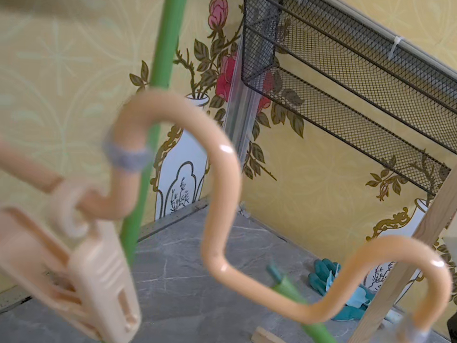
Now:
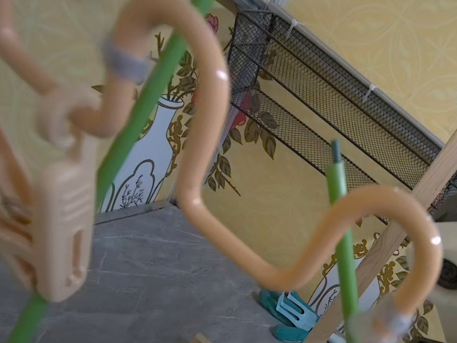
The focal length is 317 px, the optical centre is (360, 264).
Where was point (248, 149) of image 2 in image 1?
[276, 131]
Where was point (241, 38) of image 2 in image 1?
[252, 16]
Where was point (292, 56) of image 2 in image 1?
[306, 24]
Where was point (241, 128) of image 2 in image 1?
[266, 111]
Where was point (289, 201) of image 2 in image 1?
[324, 178]
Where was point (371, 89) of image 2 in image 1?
[396, 42]
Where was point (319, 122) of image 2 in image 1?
[345, 90]
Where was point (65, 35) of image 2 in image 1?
[90, 61]
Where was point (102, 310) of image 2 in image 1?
[172, 316]
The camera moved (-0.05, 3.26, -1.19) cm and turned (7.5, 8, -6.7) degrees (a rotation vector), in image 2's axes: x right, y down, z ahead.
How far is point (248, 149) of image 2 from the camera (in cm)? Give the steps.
In image 1: (276, 131)
Lens distortion: small, but non-square pixels can throw off triangulation
Depth by eye ≈ 67.5 cm
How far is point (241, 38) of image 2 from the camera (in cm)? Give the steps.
In image 1: (252, 16)
Lens distortion: small, but non-square pixels can throw off triangulation
Depth by eye ≈ 54.3 cm
